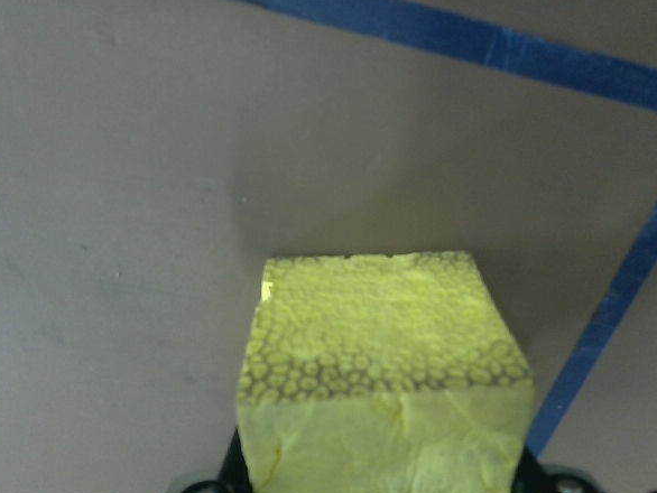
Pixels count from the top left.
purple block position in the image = Can't see any purple block
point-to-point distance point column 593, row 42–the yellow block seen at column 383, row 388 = 3.9 in
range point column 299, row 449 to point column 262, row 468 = 0.4 in
